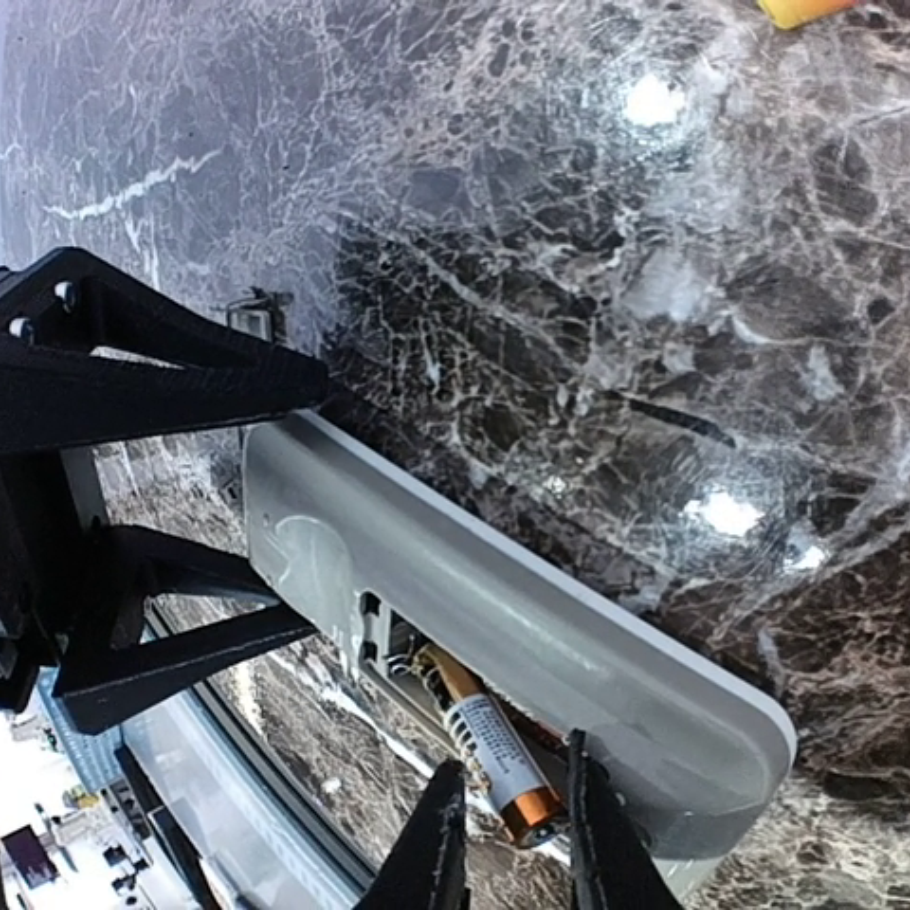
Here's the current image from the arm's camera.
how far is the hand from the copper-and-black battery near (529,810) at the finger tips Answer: 0.2 in.
